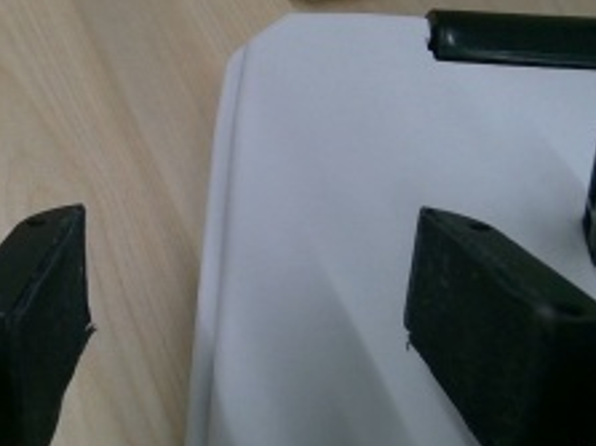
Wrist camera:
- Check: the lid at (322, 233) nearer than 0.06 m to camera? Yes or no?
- no
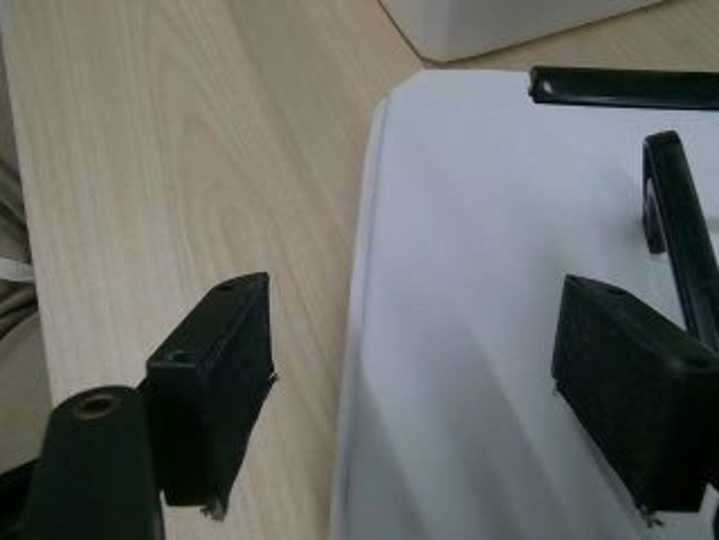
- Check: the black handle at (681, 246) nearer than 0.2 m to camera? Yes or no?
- yes
